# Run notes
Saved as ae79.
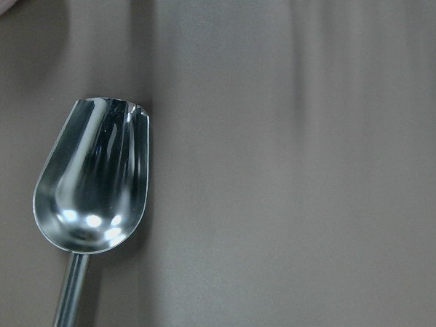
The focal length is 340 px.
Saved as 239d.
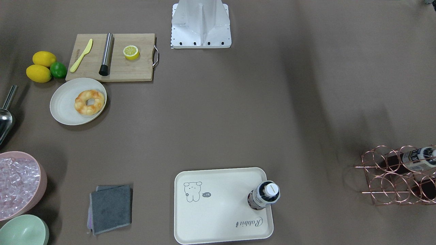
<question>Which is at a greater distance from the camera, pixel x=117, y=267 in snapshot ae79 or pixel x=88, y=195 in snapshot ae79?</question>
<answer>Pixel x=117, y=267 in snapshot ae79</answer>
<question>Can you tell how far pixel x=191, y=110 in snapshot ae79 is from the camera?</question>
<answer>33.5 cm</answer>
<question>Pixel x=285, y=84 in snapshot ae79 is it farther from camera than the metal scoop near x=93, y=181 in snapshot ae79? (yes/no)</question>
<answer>Yes</answer>
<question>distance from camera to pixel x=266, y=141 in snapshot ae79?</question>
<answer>33.8 cm</answer>
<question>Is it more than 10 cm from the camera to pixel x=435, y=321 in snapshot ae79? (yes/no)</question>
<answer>Yes</answer>
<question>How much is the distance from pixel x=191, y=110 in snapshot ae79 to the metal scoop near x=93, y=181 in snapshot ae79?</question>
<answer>11.5 cm</answer>
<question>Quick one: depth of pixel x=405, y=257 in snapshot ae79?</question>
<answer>34.6 cm</answer>
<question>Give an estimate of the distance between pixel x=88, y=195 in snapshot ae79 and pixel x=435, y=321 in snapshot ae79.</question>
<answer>37.3 cm</answer>
